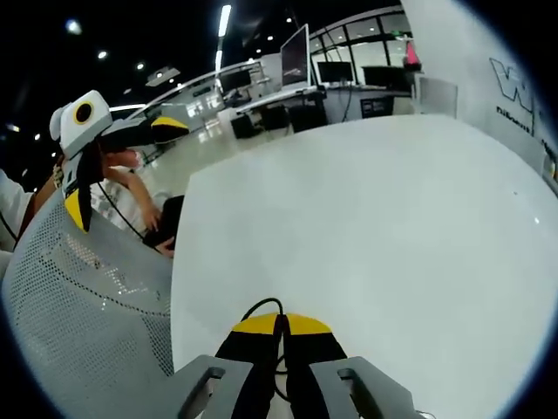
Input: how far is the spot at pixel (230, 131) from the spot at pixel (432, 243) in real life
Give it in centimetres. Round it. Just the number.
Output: 413
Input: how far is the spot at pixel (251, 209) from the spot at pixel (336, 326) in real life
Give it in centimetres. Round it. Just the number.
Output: 17
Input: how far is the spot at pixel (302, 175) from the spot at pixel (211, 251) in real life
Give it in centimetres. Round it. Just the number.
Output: 17
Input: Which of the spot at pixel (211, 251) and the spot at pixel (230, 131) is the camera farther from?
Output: spot at pixel (230, 131)
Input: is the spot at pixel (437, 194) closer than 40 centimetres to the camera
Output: Yes.
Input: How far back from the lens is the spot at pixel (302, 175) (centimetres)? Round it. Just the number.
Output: 27
